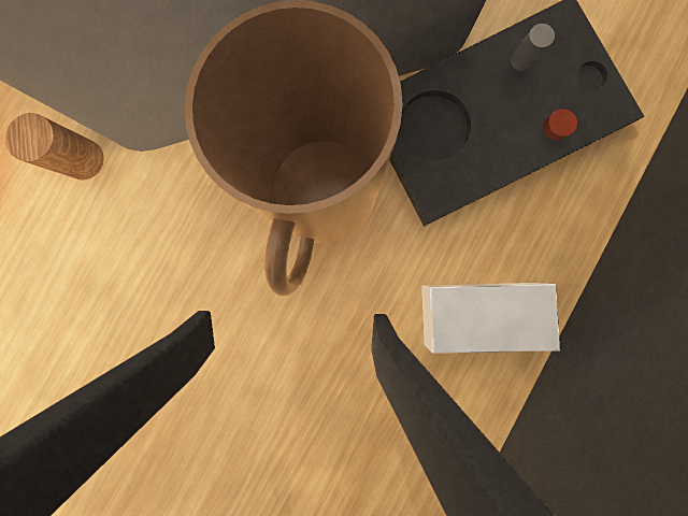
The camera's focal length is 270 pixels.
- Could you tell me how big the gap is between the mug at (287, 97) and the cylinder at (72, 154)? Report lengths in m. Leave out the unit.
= 0.14
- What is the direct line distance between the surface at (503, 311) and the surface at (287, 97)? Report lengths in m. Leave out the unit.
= 0.19
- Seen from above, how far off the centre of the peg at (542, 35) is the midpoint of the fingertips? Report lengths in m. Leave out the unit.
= 0.24
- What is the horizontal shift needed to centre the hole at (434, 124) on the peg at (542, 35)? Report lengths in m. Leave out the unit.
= 0.08
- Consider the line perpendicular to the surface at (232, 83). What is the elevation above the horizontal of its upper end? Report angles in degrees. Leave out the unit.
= 0
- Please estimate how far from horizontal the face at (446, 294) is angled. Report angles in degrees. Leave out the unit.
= 1
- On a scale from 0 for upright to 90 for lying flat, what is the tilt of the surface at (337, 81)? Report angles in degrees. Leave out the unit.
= 0
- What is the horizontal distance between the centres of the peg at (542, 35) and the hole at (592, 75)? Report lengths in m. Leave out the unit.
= 0.05
